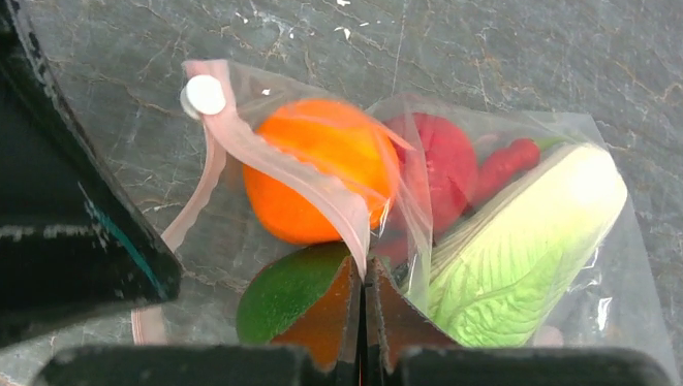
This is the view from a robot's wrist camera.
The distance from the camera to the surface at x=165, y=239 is 26 centimetres.
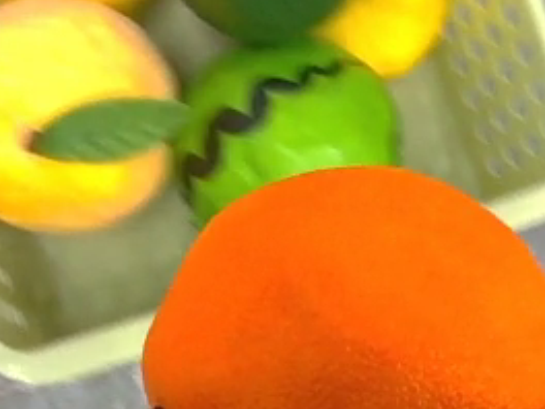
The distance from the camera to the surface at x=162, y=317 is 14 centimetres.
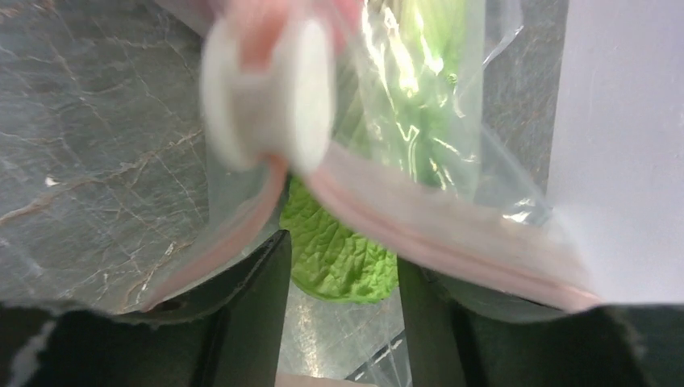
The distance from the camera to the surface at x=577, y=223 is 62 centimetres.
